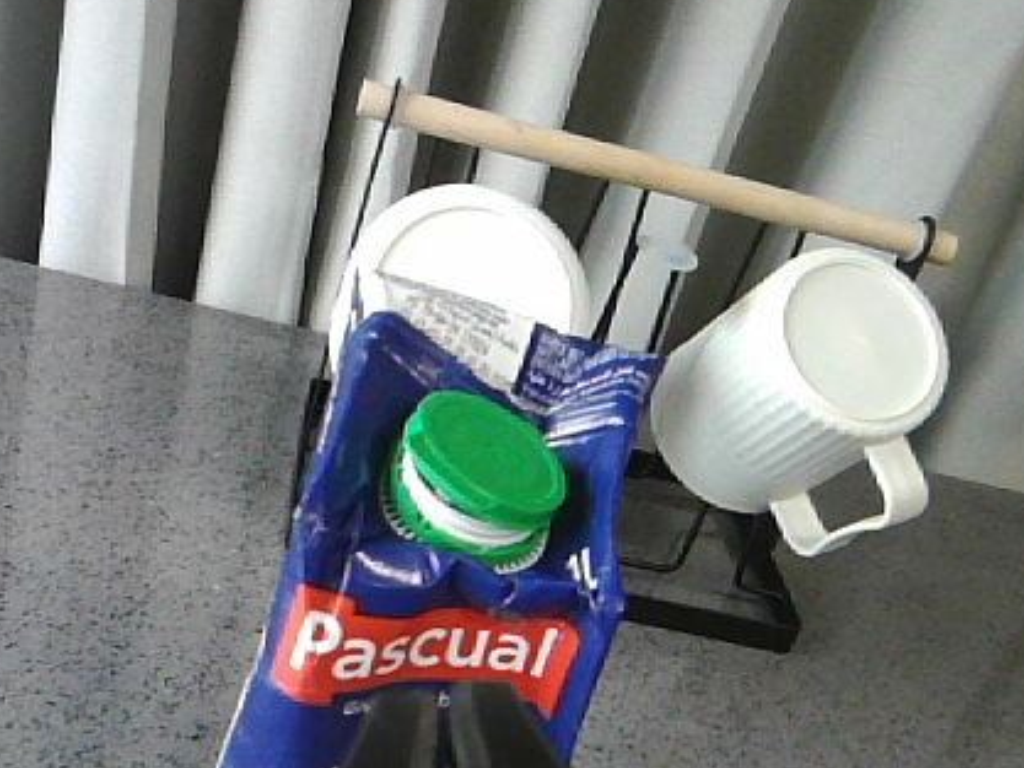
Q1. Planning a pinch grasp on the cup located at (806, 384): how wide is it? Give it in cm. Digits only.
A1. 11.4

